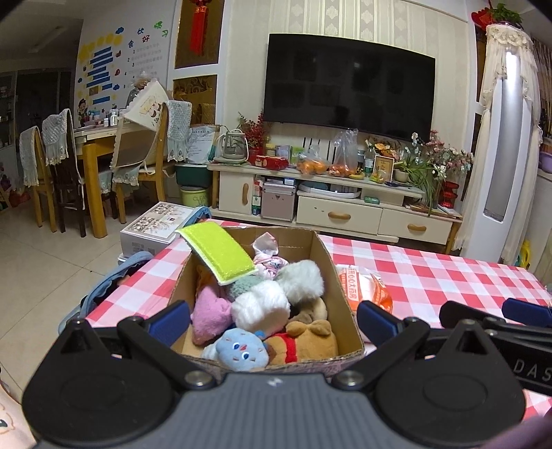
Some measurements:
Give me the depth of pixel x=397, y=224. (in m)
~1.451 metres.
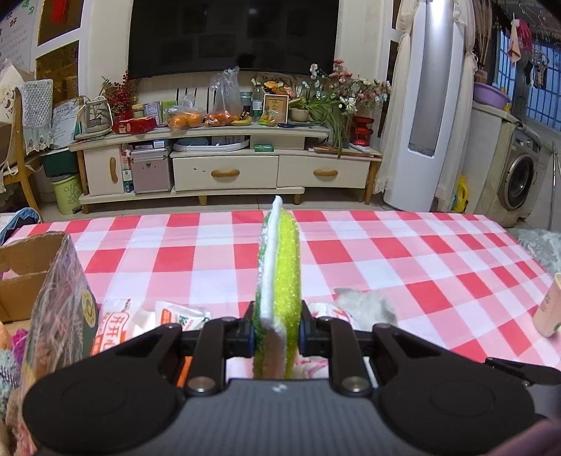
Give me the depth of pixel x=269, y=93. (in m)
~1.231 metres.
